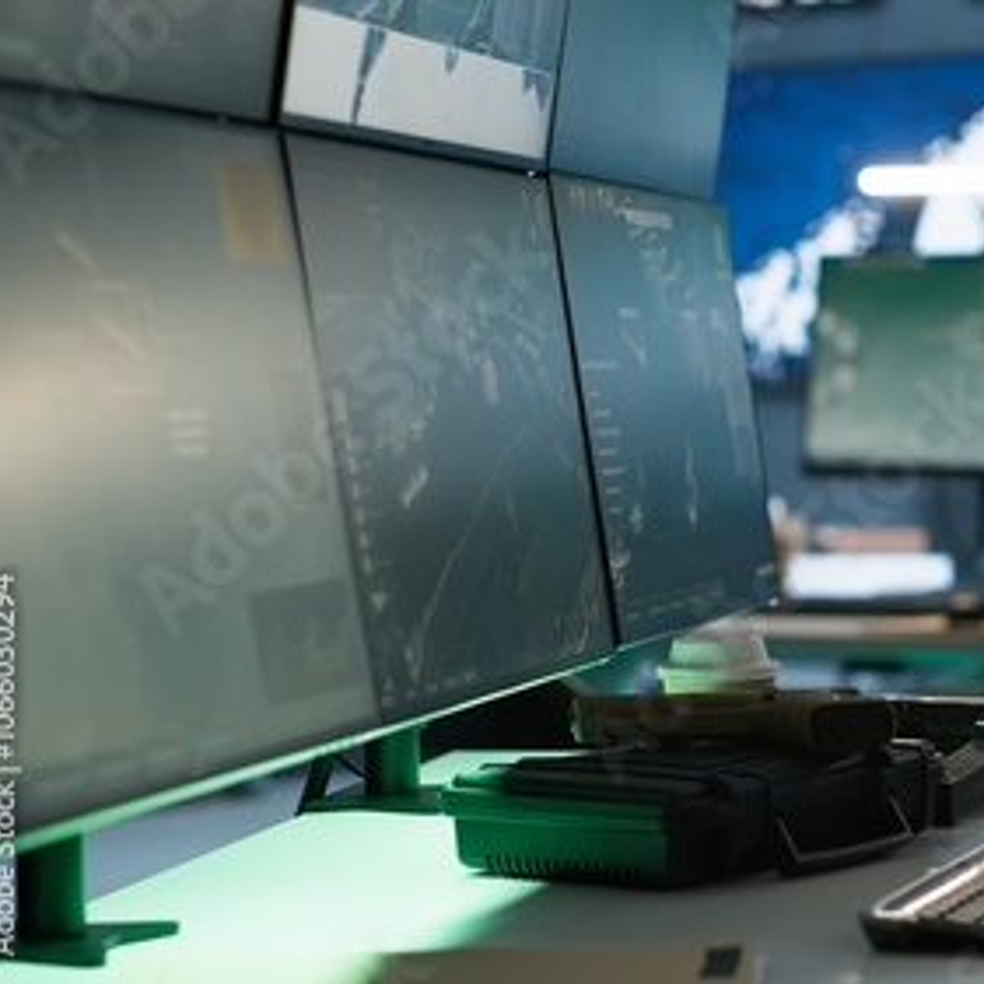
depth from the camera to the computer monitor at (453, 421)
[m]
The camera is 2.208 m from the computer monitor at (453, 421).
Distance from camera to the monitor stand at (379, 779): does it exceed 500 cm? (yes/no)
No
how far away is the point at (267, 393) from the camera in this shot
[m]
Maybe 2.000 m.
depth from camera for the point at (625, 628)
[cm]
Roughly 244.4 cm.
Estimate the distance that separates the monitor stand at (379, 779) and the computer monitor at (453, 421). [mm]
Roughly 340 mm.
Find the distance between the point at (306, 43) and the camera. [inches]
The camera is 81.9 in from the point at (306, 43).
